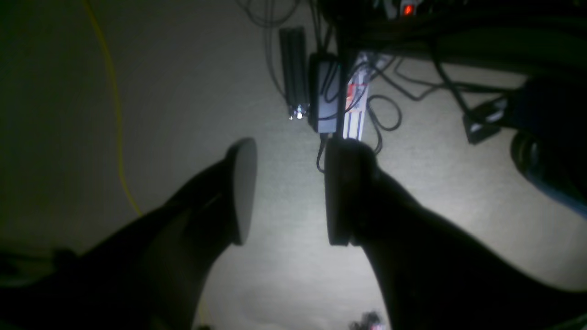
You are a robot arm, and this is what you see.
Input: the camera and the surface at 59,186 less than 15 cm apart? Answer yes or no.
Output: no
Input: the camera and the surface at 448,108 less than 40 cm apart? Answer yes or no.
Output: yes
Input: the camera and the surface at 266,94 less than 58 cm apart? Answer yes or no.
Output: yes
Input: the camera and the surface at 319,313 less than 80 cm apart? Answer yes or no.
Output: yes
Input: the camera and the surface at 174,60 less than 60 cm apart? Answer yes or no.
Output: yes
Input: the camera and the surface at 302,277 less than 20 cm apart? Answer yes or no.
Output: no
